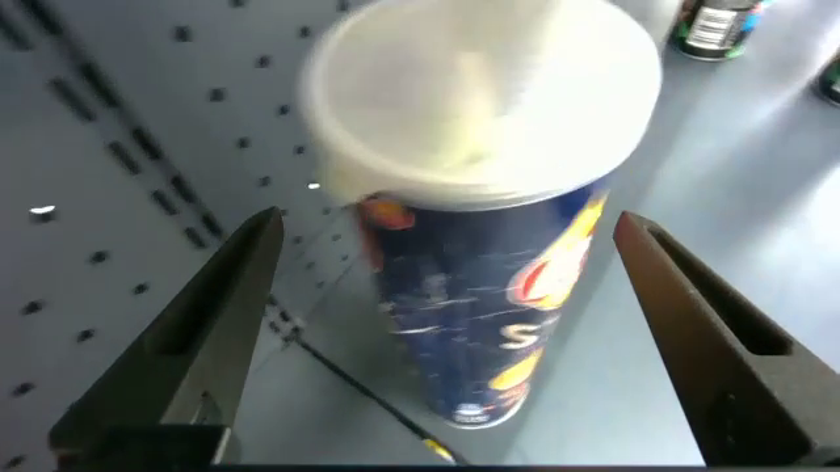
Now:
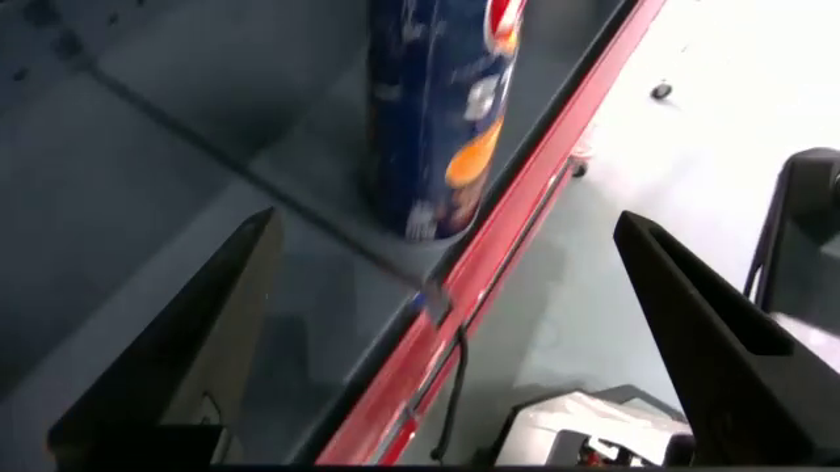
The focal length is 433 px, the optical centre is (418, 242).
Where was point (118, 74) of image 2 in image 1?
[326, 349]
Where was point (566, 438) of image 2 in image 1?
out of view
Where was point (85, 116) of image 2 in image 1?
[300, 410]
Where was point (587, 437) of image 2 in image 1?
out of view
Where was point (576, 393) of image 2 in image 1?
out of view
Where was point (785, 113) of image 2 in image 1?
out of view
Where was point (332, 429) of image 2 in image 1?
out of view
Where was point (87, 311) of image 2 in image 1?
out of view
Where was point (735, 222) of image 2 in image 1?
out of view
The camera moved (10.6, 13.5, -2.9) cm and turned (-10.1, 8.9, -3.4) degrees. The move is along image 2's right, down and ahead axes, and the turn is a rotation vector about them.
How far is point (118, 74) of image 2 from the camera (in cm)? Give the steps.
Same point in image 1: (326, 349)
Lens distortion: small
Corrected for the turn = (326, 349) rotated by (10.1, -8.9, 3.4) degrees = (252, 266)
Parallax in y = 266 - 74 = 192 px
Pixels from centre = 266 - 242 = 24 px
Depth = (focal length * move down - pixels from centre * move ahead) / parallax = (433 * 13.5 - 24 * (-2.9)) / 192 = (5845.5 - (-69.6)) / 192 = 5915.1 / 192 = 30.8 cm
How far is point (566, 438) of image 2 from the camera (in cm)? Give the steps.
Same point in image 1: out of view, so can't triangulate
Depth by eye ≈ 89.2 cm
